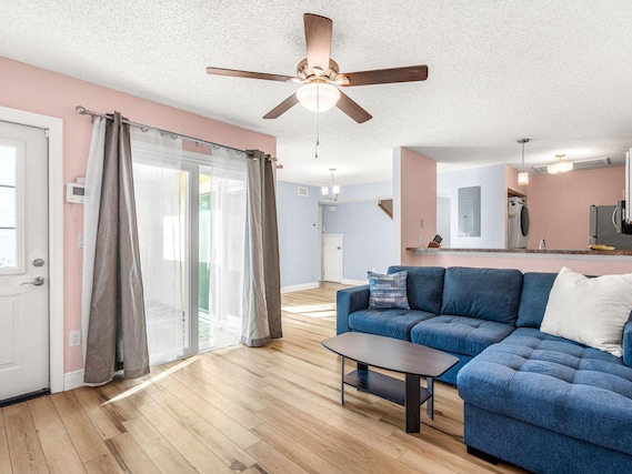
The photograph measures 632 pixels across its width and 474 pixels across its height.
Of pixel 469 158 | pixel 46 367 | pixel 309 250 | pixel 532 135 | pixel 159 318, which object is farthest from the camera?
pixel 309 250

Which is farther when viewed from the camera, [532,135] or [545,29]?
[532,135]

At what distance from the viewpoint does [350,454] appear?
186cm

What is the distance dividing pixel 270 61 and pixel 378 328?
2.41m

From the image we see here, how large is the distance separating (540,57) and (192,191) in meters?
3.21

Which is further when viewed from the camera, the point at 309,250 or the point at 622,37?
the point at 309,250

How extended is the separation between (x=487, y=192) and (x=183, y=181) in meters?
5.01

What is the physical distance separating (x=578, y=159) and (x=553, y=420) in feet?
17.1

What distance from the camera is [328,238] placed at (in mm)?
8775

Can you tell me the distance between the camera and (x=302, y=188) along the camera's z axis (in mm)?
7650

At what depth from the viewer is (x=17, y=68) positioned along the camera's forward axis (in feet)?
8.35

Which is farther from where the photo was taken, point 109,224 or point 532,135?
point 532,135

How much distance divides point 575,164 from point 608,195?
0.98 metres

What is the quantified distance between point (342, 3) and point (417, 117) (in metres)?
1.93

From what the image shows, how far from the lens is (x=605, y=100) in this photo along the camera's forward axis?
300 cm

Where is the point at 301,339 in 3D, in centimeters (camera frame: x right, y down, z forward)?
(-17, 122, 398)

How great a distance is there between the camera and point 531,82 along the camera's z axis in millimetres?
2697

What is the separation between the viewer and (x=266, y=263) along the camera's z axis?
396cm

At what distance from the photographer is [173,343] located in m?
3.27

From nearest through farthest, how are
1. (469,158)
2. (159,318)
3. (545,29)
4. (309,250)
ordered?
1. (545,29)
2. (159,318)
3. (469,158)
4. (309,250)

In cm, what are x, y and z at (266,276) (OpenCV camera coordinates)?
(-58, 47, 395)

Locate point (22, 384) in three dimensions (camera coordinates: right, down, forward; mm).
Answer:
(-2194, 1107, 2589)

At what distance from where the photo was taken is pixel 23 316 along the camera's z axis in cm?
260
